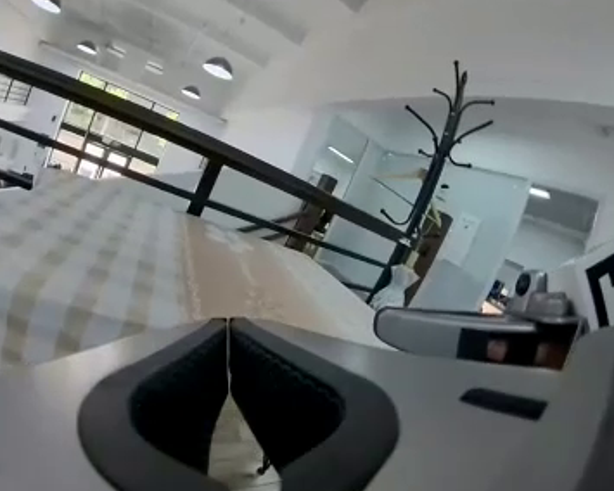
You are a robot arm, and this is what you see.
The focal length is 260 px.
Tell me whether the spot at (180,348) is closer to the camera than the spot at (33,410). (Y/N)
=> N
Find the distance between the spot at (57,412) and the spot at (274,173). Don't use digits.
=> One hundred one centimetres
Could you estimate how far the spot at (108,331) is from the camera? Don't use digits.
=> Twenty-nine centimetres
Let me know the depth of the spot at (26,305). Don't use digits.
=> Twenty-two centimetres
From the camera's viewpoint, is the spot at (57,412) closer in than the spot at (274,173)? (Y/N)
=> Y
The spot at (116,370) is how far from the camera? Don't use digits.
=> Six centimetres
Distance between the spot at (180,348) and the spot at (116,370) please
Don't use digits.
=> Two centimetres
